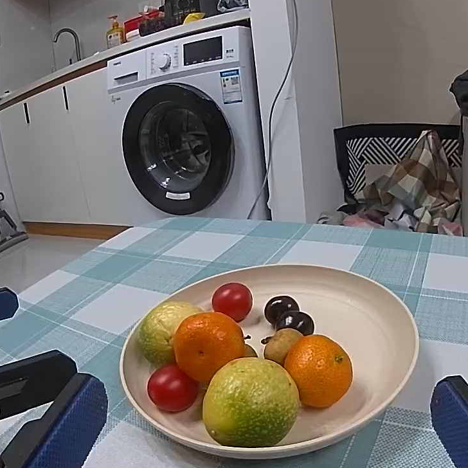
Query: In this frame rotated by 180 degrees, is the smaller orange near (316, 361) to the right or left of the red tomato near (173, 390)?
Result: left
Query: If the wrist camera rolled 180 degrees about its lens axis, on which side of the smaller orange near (316, 361) would the red tomato near (173, 390) appear, right or left?
Result: right
Query: Suppose you trimmed away the left half of the picture. Would most of the cream oval plate near (352, 309) remain?
Result: yes
